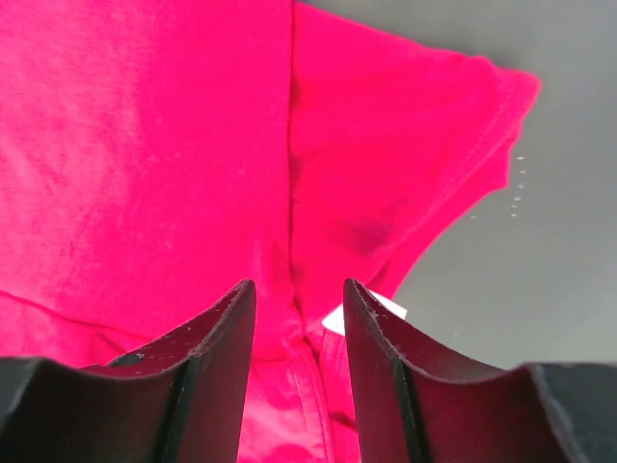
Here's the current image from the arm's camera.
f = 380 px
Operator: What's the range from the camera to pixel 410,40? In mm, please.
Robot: 149 millimetres
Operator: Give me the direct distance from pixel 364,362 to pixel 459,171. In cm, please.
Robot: 8.4 centimetres
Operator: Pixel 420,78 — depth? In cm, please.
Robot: 13.9 centimetres
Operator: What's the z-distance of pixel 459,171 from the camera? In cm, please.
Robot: 14.3 centimetres
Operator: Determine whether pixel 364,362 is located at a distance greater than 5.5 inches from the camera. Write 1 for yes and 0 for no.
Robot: 0
